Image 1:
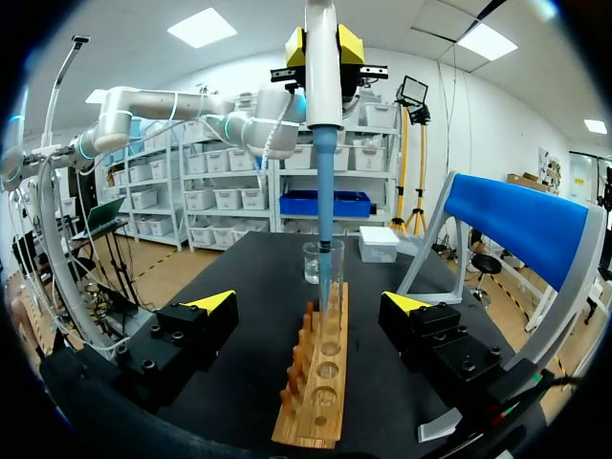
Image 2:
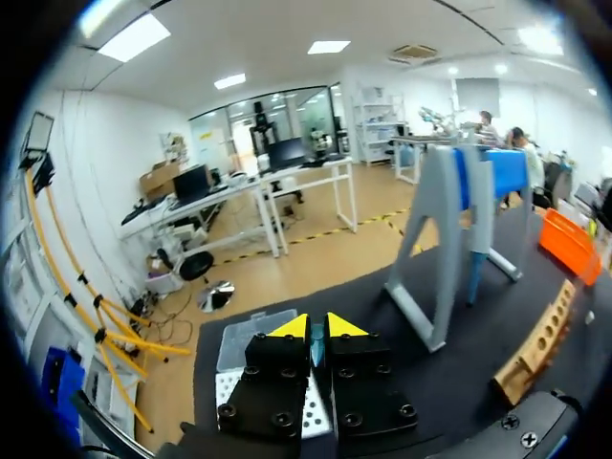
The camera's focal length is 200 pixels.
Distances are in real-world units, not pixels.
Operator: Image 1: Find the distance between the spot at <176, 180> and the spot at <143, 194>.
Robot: I get 0.61 m.
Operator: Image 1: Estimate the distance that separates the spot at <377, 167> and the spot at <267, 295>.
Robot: Somewhere around 1.65 m.
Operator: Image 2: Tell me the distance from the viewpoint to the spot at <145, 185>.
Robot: It's roughly 1.94 m from the lens.
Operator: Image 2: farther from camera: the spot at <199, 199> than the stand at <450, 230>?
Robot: yes
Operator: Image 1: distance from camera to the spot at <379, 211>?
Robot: That's 1.93 m.
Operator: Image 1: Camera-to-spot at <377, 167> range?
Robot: About 1.73 m.
